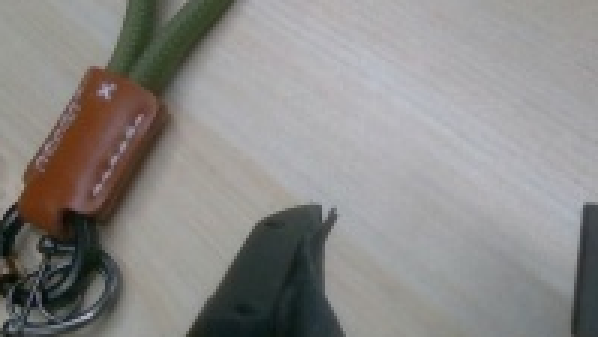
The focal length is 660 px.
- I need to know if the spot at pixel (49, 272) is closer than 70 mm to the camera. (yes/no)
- no
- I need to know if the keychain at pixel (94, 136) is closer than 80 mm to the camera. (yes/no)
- no
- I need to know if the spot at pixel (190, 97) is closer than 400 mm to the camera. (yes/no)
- yes
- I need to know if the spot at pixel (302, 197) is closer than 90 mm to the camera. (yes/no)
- no
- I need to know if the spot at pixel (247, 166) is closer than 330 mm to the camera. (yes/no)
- yes
